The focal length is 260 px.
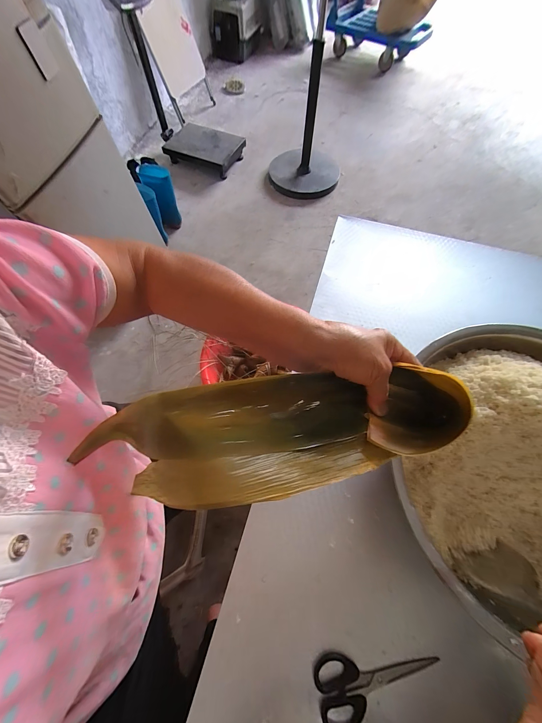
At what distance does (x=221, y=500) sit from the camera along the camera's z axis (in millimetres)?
168

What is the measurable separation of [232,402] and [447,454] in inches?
11.87

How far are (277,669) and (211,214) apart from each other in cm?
156.9

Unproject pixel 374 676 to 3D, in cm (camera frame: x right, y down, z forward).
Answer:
(12.2, 37.0, 30.8)

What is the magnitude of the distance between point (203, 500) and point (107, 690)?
0.332 metres

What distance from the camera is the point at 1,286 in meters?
0.156

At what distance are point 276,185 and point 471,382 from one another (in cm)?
144.2

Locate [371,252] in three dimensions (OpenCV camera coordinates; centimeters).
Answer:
(21.6, -23.5, 56.5)

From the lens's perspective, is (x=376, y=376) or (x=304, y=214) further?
(x=304, y=214)

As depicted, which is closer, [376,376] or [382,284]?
[376,376]

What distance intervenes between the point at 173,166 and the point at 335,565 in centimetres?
184.8

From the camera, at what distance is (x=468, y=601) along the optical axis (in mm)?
249

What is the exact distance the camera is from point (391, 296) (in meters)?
0.523

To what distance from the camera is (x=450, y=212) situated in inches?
54.87

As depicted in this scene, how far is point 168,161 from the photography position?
57.51 inches

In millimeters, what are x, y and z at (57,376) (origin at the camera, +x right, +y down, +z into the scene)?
(-152, 11, 186)

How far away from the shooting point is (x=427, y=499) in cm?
33.5

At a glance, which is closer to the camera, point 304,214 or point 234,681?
point 234,681

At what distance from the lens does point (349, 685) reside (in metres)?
0.304

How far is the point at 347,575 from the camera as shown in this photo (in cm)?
35.1

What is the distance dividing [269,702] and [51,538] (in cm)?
33.6

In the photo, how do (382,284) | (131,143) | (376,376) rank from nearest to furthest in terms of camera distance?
1. (376,376)
2. (382,284)
3. (131,143)

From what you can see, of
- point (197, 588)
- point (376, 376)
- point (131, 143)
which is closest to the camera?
point (376, 376)
